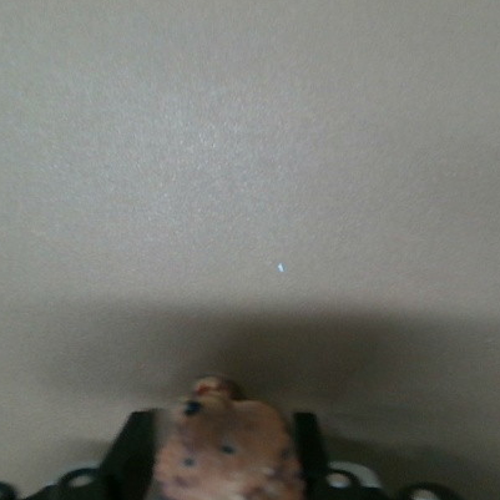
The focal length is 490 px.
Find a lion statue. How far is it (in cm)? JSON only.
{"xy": [226, 469], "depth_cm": 9.8}
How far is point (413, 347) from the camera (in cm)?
16.5
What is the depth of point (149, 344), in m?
0.17
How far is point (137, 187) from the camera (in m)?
0.16
